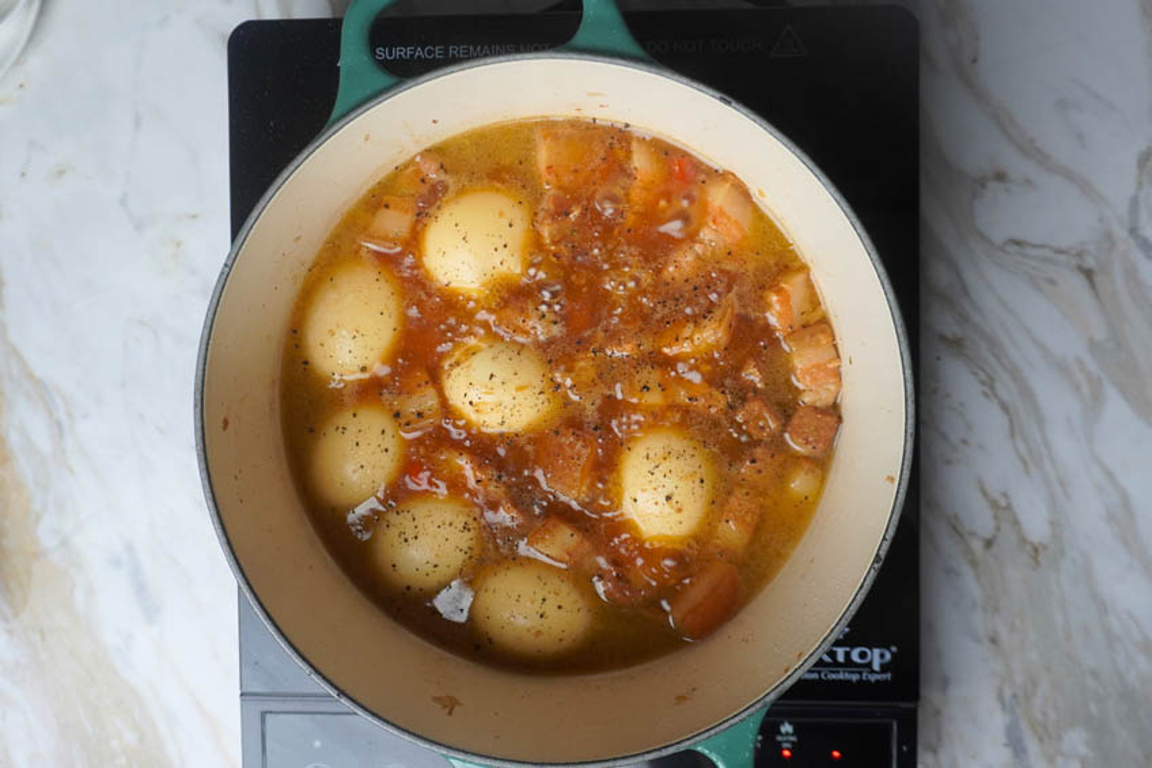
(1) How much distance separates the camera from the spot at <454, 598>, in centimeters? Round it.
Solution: 54
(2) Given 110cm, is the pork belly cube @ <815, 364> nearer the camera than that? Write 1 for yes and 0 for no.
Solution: 1
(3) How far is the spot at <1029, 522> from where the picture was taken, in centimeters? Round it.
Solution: 56
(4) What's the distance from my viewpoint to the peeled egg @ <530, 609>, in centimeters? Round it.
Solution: 53
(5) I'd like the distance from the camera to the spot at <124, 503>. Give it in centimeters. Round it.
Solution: 59
